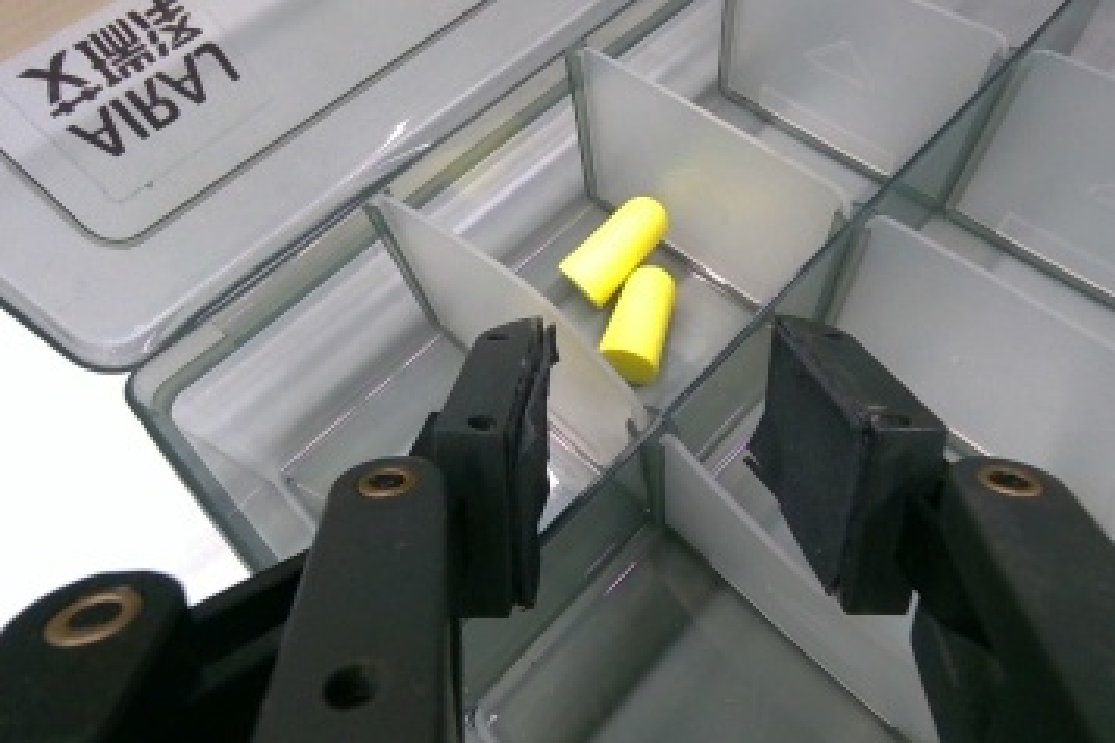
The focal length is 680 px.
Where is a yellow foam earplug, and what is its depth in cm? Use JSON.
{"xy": [623, 241], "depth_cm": 13.9}
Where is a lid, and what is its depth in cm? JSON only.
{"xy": [176, 126], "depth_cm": 19.3}
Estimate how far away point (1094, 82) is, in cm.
11.3
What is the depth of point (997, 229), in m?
0.147
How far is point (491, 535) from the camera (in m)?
0.068
